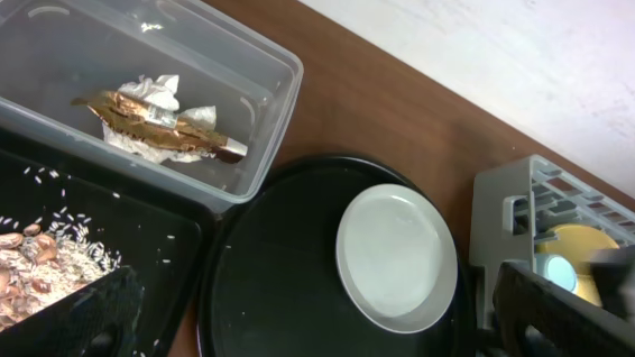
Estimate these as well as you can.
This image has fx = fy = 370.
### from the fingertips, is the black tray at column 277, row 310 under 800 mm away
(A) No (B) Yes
B

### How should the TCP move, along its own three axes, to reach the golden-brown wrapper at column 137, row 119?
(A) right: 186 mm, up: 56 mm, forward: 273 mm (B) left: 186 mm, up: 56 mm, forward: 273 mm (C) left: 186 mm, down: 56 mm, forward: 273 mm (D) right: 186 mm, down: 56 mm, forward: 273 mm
C

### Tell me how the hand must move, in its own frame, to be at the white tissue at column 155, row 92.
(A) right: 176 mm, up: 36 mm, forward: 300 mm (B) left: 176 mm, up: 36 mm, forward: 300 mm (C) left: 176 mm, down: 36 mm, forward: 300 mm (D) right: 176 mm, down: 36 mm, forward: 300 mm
C

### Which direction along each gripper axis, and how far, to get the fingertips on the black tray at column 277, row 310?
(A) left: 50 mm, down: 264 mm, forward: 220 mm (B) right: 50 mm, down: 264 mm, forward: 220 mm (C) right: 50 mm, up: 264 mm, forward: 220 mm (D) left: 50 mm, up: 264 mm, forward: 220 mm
A

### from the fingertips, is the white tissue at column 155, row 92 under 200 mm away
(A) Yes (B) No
B

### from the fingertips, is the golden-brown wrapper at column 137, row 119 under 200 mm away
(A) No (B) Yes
A

